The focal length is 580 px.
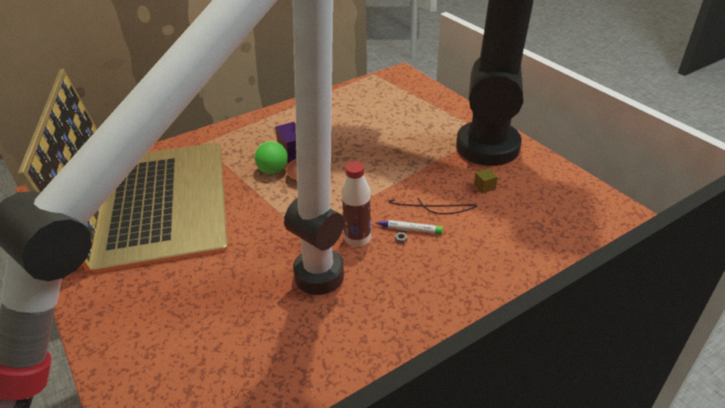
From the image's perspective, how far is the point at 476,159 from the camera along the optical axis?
1201 millimetres

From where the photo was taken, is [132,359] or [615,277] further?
[132,359]

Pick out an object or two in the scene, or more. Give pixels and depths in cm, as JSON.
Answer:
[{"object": "marker", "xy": [412, 227], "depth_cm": 104.4}, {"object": "ball", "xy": [270, 157], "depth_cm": 115.4}, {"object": "cube", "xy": [485, 180], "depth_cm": 111.7}, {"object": "laptop", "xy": [147, 201], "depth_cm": 111.8}]

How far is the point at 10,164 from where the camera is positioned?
1.360 meters

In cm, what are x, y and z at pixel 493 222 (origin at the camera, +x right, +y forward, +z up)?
(24.1, 106.9, -3.4)

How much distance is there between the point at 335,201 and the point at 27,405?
62.9cm

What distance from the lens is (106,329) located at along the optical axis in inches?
35.21

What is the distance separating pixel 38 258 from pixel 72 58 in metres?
0.950

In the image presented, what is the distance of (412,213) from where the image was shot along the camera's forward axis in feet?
3.589

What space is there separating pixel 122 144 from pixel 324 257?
1.371 feet

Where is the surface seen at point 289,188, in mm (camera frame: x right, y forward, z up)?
(-147, 1161, 32)

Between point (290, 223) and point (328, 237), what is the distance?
0.204ft

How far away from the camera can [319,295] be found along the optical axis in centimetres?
94.0

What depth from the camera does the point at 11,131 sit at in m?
1.323

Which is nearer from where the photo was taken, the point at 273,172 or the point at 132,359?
the point at 132,359

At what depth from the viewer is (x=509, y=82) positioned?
1.090 m

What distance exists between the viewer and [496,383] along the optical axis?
2.289 feet

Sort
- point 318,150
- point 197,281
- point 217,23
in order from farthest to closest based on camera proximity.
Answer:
point 197,281 → point 318,150 → point 217,23
